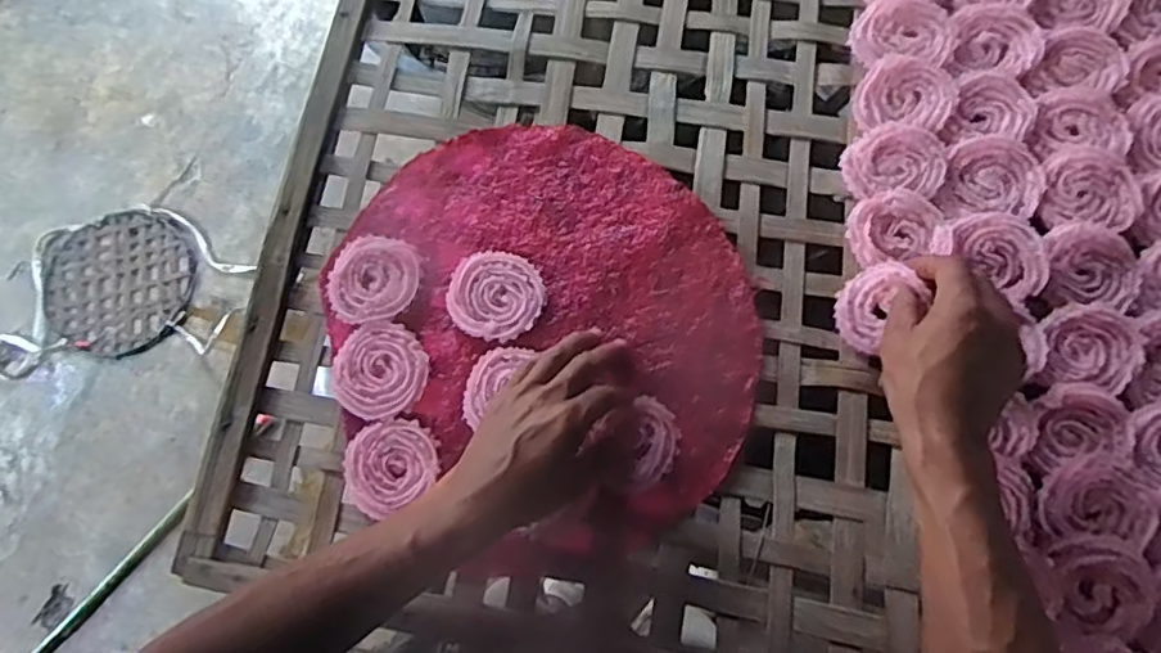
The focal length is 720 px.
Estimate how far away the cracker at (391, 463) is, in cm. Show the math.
Edges: (383, 421), (383, 518)
Real size ~ 7.4 cm
Size in pixels = 518 - 421 = 97 px
Distance = focal length * real size / size in pixels = 720 * 7.4 / 97 = 54.9 cm
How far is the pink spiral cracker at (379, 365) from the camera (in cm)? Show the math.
Edges: (379, 321), (379, 419)
Real size ~ 7.8 cm
Size in pixels = 419 - 321 = 98 px
Distance = focal length * real size / size in pixels = 720 * 7.8 / 98 = 57.3 cm
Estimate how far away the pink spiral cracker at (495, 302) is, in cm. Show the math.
Edges: (445, 297), (546, 297)
Real size ~ 8.1 cm
Size in pixels = 546 - 445 = 101 px
Distance = focal length * real size / size in pixels = 720 * 8.1 / 101 = 57.7 cm
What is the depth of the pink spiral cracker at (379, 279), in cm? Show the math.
Edges: (326, 276), (421, 276)
Real size ~ 7.8 cm
Size in pixels = 421 - 326 = 95 px
Distance = focal length * real size / size in pixels = 720 * 7.8 / 95 = 59.1 cm
